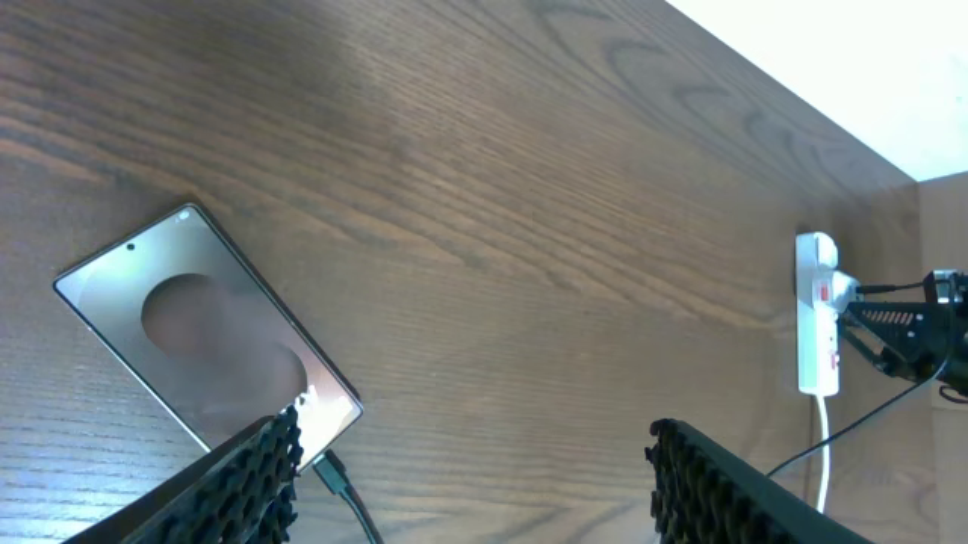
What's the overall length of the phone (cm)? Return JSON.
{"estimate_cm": 16.3}
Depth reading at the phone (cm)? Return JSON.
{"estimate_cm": 26.8}
